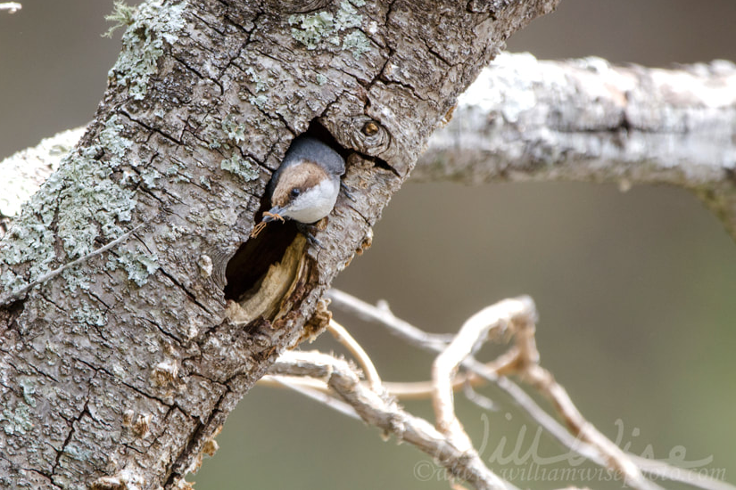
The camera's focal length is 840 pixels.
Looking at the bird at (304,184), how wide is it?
Roughly 32 millimetres.
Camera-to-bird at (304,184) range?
Somewhere near 401 millimetres.
